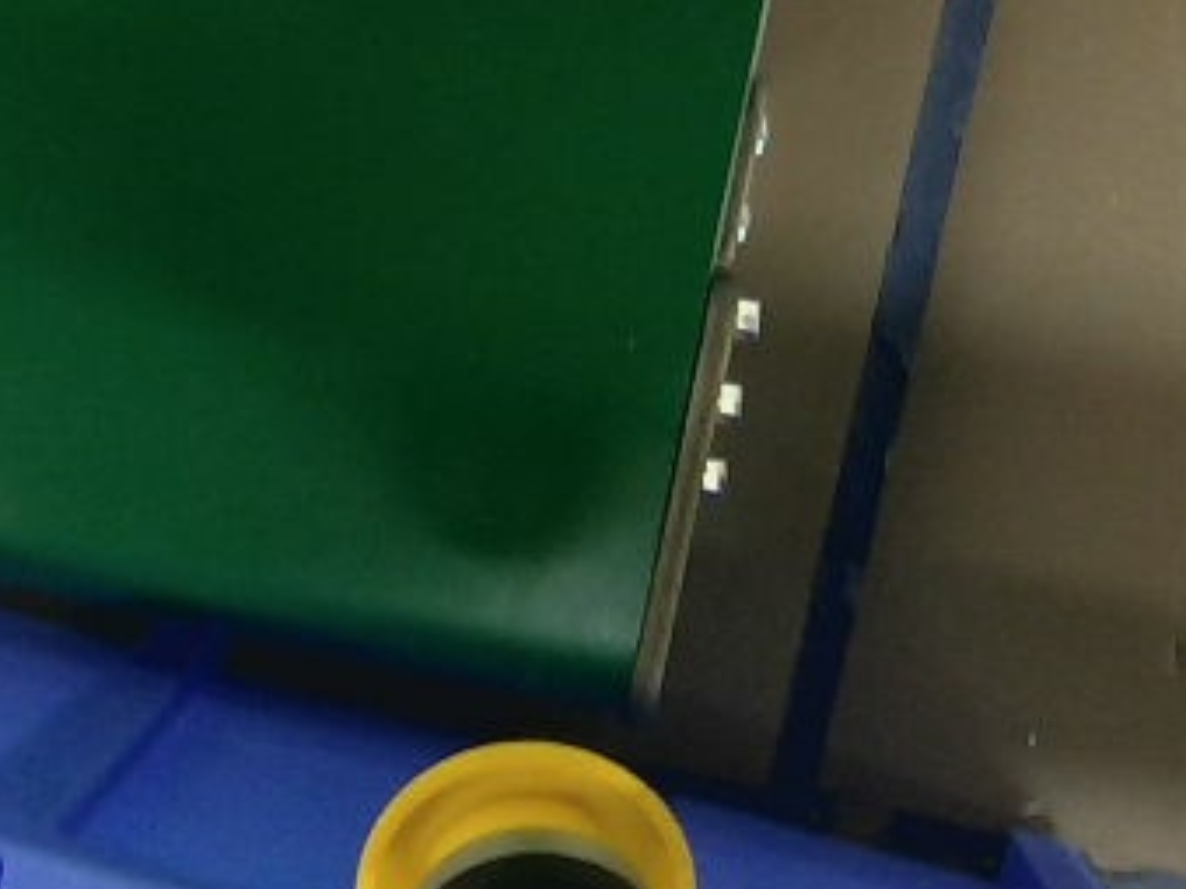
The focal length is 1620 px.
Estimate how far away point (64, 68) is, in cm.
28.1
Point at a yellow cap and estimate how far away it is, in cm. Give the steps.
Pixel: (519, 796)
Edges: (369, 841), (688, 848)
Size in pixels = sqrt((688 - 369)^2 + (848 - 841)^2) = 319 px
True size: about 3.5 cm
Depth = focal length * true size / size in pixels = 1620 * 3.5 / 319 = 17.8 cm
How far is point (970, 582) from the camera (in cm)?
35.1
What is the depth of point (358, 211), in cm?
27.9
